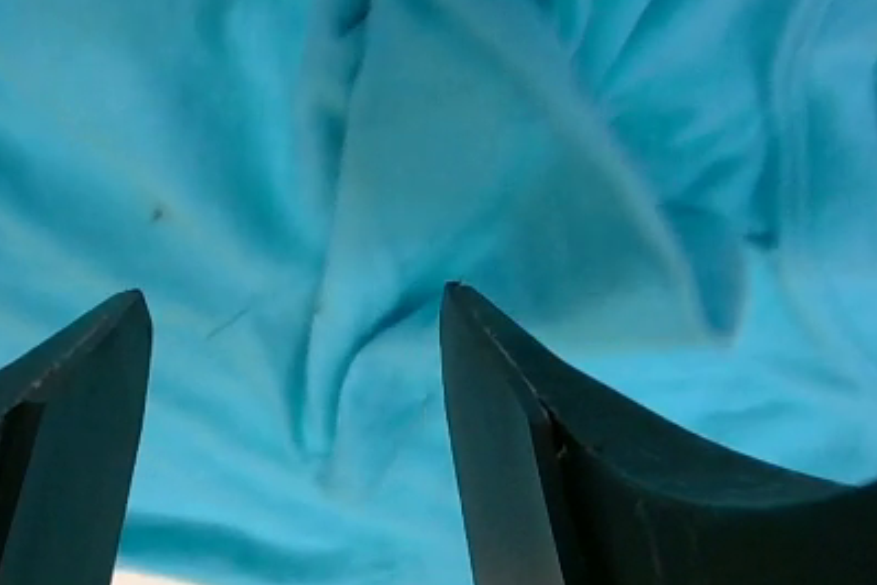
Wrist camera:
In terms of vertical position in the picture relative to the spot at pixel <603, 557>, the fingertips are further up.
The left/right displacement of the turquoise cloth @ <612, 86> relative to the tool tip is 7.0 centimetres to the right.
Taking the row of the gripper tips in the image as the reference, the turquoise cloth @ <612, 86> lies above it.
